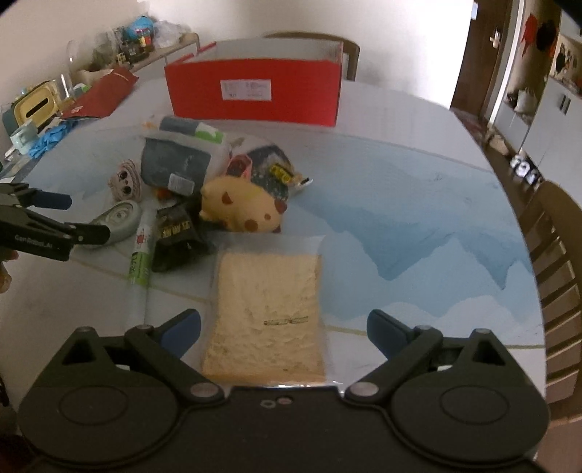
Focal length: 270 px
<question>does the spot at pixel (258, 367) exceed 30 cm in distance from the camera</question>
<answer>no</answer>
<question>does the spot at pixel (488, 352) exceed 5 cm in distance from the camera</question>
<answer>yes</answer>
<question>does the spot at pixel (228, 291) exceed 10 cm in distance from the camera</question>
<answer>yes</answer>
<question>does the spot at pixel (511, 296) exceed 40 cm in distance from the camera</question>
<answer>no</answer>
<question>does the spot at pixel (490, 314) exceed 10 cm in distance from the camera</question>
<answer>yes</answer>
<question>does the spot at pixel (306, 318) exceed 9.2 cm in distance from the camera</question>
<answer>yes</answer>
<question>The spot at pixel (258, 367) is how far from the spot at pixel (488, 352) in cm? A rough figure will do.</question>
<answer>13</answer>
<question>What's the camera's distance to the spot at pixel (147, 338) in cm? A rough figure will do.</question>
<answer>8</answer>
